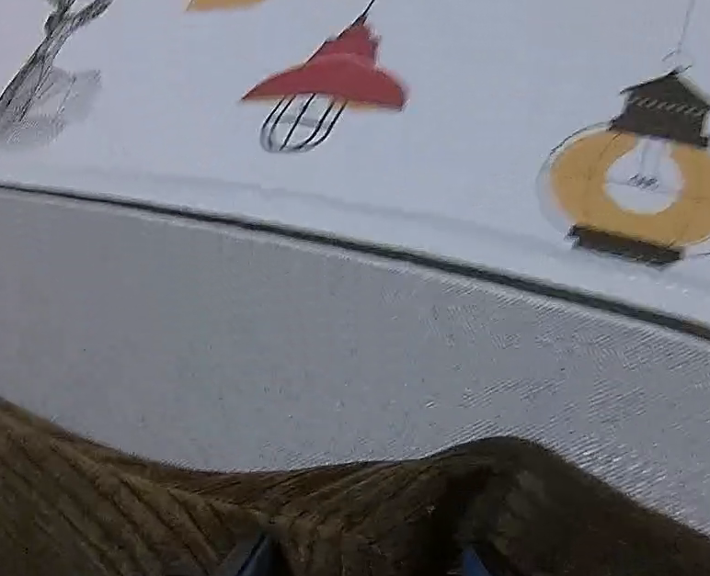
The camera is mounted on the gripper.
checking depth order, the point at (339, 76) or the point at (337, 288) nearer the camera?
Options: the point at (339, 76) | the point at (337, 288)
the point at (337, 288)
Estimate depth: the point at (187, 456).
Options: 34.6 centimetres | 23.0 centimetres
23.0 centimetres
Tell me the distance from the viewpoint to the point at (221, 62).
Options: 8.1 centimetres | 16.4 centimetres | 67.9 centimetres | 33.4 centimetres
33.4 centimetres
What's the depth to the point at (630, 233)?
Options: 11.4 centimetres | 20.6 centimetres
20.6 centimetres
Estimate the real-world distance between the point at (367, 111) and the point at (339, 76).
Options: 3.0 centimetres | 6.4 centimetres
3.0 centimetres
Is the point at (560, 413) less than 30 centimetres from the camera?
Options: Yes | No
Yes
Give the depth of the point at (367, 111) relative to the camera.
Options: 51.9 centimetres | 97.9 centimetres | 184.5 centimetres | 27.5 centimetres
27.5 centimetres
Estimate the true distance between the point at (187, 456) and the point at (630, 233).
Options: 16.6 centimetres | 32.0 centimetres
16.6 centimetres
